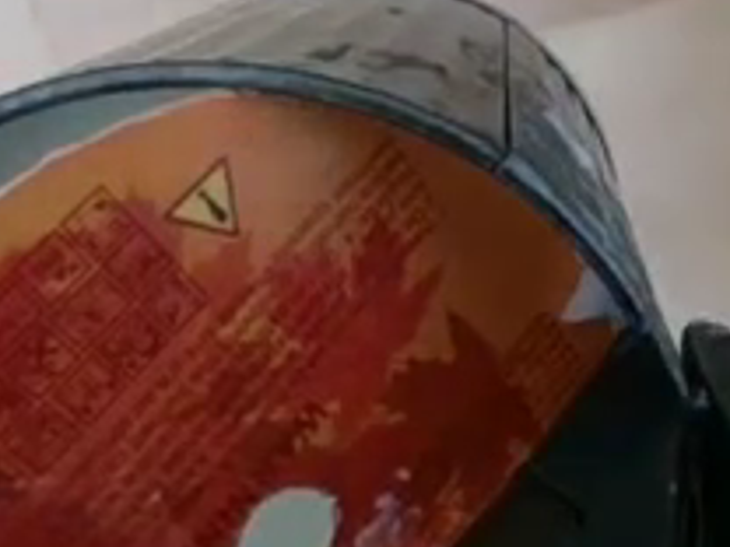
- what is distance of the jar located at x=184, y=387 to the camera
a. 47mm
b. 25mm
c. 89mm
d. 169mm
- c
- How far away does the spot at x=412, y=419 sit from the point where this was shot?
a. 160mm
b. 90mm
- b
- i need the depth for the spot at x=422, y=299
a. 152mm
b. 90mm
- b
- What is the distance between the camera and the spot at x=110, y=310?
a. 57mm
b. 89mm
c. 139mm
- b
